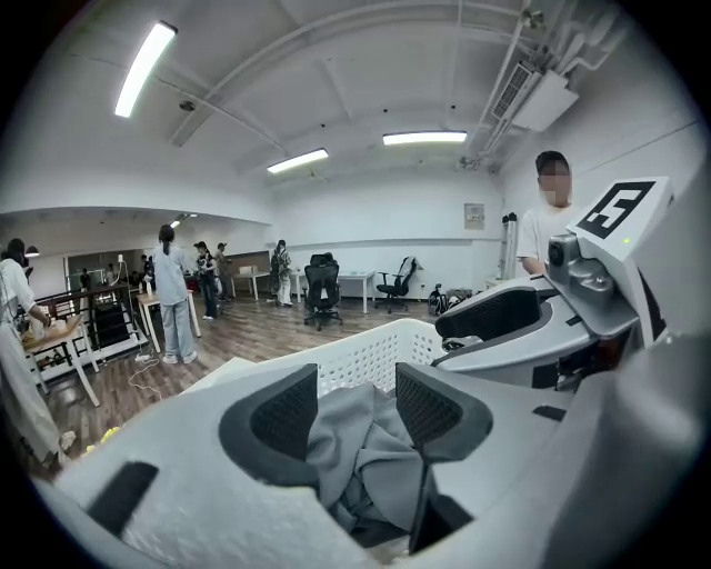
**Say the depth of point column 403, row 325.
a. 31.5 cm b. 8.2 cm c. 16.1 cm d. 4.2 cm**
a. 31.5 cm

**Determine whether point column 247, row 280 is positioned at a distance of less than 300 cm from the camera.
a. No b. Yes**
a. No

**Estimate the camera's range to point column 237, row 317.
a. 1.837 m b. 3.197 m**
b. 3.197 m

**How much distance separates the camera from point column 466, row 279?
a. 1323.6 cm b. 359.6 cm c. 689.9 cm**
b. 359.6 cm

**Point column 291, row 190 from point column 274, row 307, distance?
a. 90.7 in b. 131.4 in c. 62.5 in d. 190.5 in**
b. 131.4 in

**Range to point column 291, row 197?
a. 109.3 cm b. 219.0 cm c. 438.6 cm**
c. 438.6 cm

